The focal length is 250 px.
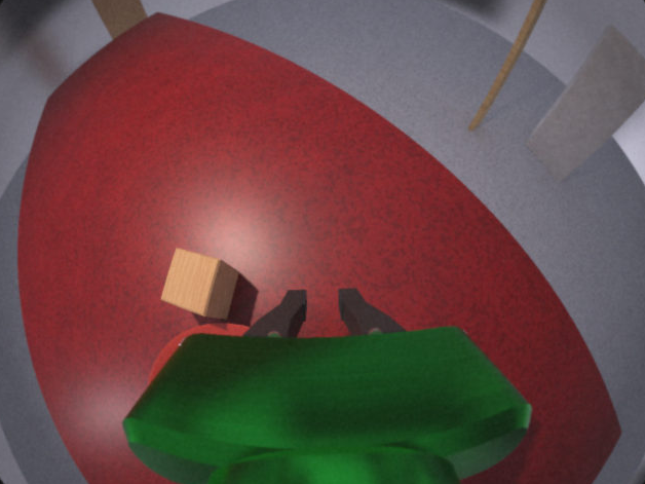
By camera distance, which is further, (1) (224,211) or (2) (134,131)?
(2) (134,131)

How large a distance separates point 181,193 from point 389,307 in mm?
231

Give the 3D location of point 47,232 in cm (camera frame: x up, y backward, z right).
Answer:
(1.5, -22.6, -44.6)

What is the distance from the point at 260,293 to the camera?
0.642 ft

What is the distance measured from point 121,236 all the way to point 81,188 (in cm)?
16.3

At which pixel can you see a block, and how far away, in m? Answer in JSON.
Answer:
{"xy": [200, 284], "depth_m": 0.157}

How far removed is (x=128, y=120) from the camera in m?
0.286

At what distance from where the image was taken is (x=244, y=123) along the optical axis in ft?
0.850

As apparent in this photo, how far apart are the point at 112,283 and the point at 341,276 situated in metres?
0.242

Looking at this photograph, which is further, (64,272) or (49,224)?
(49,224)

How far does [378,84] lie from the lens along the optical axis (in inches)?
59.56

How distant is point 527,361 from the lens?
0.163m

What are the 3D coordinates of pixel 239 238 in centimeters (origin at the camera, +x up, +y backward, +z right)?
(0.3, -21.2, -7.3)

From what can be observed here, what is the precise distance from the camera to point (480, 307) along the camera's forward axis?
0.185 m

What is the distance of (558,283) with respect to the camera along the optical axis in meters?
1.007

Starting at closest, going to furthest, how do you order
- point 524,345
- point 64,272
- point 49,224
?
1. point 524,345
2. point 64,272
3. point 49,224

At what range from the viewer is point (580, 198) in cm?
119.5

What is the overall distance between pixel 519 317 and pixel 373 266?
0.156m
